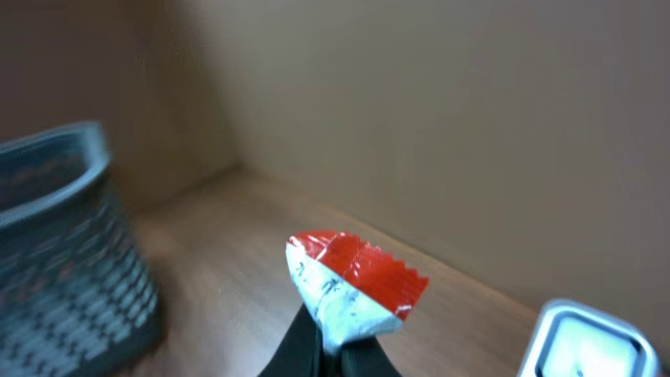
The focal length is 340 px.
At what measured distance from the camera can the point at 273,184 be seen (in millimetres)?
814

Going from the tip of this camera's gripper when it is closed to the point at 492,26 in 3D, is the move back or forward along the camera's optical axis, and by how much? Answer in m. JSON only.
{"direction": "forward", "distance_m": 0.234}

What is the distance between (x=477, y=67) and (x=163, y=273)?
607 millimetres

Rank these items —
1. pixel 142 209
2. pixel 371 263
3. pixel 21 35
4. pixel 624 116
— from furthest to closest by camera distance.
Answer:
pixel 142 209
pixel 21 35
pixel 624 116
pixel 371 263

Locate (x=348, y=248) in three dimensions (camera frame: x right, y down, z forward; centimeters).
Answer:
(0.4, 1.5, 8.6)

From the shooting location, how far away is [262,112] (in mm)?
745

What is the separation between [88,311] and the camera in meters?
0.42

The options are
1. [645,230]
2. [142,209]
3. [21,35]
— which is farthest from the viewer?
[142,209]

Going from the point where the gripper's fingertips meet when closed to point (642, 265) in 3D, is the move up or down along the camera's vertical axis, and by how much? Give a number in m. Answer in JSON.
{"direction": "down", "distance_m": 0.042}

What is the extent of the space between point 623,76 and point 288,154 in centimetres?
58.0

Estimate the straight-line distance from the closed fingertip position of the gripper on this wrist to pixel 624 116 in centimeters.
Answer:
32.8

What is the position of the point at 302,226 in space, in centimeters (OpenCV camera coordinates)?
(-5.9, 7.7, 67.1)

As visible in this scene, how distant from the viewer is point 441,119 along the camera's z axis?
16.81 inches

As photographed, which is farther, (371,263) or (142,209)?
(142,209)

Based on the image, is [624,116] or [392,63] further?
[392,63]

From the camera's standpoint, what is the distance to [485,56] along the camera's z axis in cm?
34.7

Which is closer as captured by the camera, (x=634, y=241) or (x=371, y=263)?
(x=371, y=263)

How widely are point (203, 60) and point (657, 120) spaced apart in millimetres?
816

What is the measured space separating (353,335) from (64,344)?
1.714ft

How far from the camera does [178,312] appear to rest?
0.54m

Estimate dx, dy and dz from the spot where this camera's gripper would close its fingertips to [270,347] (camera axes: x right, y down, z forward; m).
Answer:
(-0.084, 0.186, 0.374)

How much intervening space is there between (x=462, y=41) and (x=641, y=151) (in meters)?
0.19

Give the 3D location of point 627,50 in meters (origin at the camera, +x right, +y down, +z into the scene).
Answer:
(0.233, -0.108, 0.265)

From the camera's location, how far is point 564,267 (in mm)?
397

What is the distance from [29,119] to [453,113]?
0.74 metres

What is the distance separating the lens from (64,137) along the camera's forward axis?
0.52 m

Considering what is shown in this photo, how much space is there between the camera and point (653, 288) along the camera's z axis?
334 millimetres
